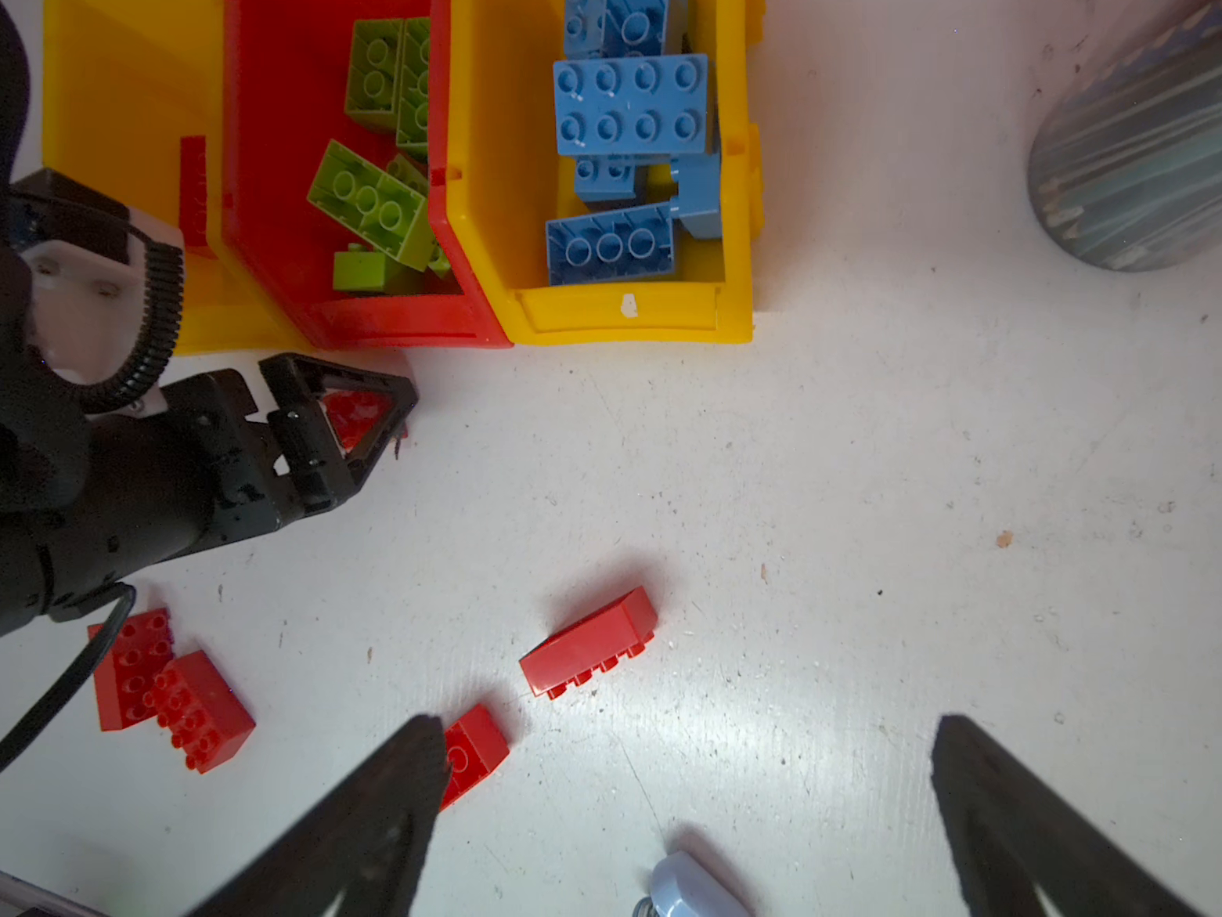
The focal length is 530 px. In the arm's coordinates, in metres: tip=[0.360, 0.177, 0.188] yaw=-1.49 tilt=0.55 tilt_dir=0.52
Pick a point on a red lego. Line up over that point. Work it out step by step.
Red lego: pixel (610, 634)
Where the gripper would land: (764, 561)
Error right in the image: about -0.071 m
Error up in the image: about -0.029 m
Image right, in the arm's axes = (cos(yaw), sin(yaw)) = (cos(-1.49), sin(-1.49)) = (0.081, -0.997)
Image up, in the arm's axes = (-sin(yaw), cos(yaw)) = (0.997, 0.081)
Move = error right * image right + error up * image up = -0.071 * (0.081, -0.997) + (-0.029) * (0.997, 0.081) = (-0.035, 0.068) m
Goal = tip + move = (0.360, 0.177) + (-0.035, 0.068) = (0.325, 0.245) m
Length of the move = sqrt((-0.035)^2 + 0.068^2) = 0.076 m
Lined up already (within 0.02 m)? 0.076 >= 0.02, so no
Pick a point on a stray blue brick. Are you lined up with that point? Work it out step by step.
Stray blue brick: pixel (604, 246)
Where the gripper would land: (764, 561)
Error right in the image: about -0.075 m
Error up in the image: about 0.145 m
Image right, in the arm's axes = (cos(yaw), sin(yaw)) = (cos(-1.49), sin(-1.49)) = (0.081, -0.997)
Image up, in the arm's axes = (-sin(yaw), cos(yaw)) = (0.997, 0.081)
Move = error right * image right + error up * image up = -0.075 * (0.081, -0.997) + 0.145 * (0.997, 0.081) = (0.138, 0.087) m
Goal = tip + move = (0.360, 0.177) + (0.138, 0.087) = (0.498, 0.264) m
Length of the move = sqrt(0.138^2 + 0.087^2) = 0.163 m
Lined up (within 0.02 m)? 0.163 >= 0.02, so no
